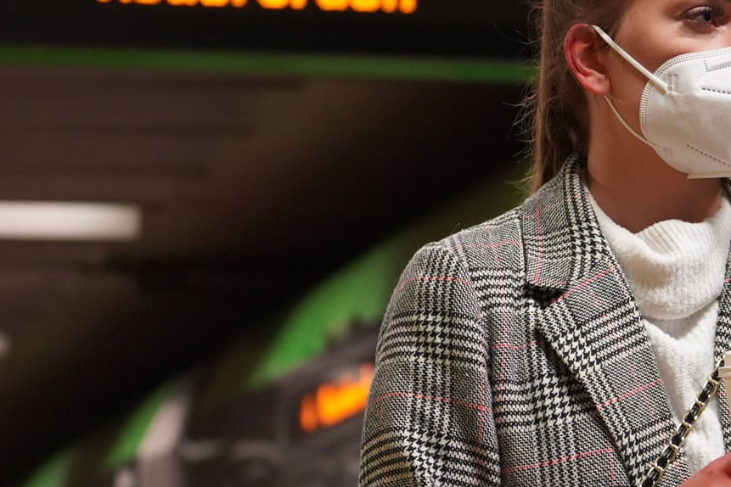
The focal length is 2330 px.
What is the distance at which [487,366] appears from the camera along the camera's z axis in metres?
2.05

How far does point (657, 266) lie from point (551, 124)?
281 millimetres

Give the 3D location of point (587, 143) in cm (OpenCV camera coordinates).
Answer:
(22, -10, 231)

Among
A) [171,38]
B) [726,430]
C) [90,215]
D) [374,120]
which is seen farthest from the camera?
[90,215]

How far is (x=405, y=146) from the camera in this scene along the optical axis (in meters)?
9.40

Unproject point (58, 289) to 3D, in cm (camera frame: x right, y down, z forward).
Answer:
(-163, 25, 1250)

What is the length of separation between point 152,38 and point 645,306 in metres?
3.09

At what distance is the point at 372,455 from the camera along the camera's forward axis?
6.71 ft

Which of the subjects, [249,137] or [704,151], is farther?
[249,137]

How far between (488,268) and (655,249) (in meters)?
0.16

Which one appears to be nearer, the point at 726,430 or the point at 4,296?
the point at 726,430

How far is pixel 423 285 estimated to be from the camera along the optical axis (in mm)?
2084

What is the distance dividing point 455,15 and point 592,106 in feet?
9.95

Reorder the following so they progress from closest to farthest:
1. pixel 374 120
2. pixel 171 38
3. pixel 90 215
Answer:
pixel 171 38
pixel 374 120
pixel 90 215

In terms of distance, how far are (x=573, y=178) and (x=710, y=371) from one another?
0.25m

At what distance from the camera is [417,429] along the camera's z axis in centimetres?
201

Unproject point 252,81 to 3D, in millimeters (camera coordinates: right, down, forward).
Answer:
(-406, -583, 8483)

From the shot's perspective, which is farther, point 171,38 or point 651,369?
point 171,38

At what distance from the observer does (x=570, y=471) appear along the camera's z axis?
2.00 metres

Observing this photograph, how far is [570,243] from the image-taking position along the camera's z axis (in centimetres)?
213

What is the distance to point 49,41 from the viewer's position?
5.01 meters

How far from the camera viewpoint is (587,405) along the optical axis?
202 cm

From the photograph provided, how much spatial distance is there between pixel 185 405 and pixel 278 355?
66.7 inches
